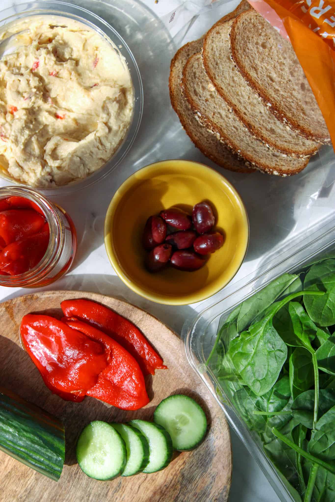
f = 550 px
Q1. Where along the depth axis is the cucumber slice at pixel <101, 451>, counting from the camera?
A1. Maybe 0.403 metres.

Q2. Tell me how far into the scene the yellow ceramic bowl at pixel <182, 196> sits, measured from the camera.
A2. 0.421 metres, roughly.

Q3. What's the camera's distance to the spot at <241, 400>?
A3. Estimated at 0.376 metres.

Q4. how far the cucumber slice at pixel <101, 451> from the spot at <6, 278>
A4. Around 0.146 metres, point to point.

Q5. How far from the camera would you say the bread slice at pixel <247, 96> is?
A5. Roughly 0.396 metres from the viewpoint.

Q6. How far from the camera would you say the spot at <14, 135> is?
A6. 0.386 metres or so.

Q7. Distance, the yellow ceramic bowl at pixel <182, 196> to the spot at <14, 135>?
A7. Looks like 0.130 metres.

